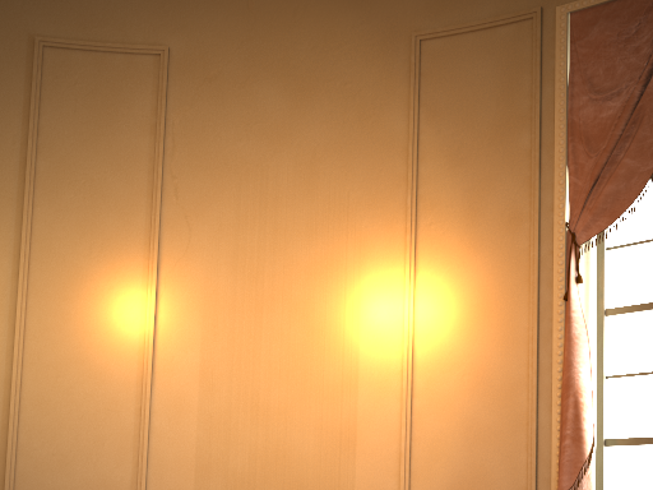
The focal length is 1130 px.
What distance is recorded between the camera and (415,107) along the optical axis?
5.90 metres

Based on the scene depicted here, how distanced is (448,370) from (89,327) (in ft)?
6.20

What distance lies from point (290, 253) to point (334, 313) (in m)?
0.41

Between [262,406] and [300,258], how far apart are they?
0.79 meters

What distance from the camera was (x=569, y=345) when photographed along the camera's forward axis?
505 cm

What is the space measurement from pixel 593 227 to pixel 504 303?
1.80ft

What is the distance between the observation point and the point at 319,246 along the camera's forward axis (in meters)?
5.91

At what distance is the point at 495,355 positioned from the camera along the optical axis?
5.38 m

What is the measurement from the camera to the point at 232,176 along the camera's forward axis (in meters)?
6.11

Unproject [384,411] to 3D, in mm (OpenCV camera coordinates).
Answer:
(289, 826, 5577)

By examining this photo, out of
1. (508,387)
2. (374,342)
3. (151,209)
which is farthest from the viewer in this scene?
(151,209)

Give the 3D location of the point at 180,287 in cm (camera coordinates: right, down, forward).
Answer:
(-77, 23, 598)

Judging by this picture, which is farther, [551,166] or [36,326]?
[36,326]

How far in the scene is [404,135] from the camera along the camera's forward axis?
5902mm

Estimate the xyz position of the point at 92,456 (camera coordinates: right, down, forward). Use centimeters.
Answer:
(-121, 108, 576)

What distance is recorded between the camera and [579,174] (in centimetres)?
535

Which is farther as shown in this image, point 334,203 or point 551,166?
point 334,203

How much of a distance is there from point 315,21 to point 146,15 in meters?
0.93

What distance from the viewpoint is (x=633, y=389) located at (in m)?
5.17

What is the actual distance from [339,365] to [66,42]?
7.48 feet

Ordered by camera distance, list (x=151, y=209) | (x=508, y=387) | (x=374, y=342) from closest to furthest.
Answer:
(x=508, y=387) → (x=374, y=342) → (x=151, y=209)

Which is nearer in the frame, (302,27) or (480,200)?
(480,200)

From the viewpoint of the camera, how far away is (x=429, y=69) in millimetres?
5938
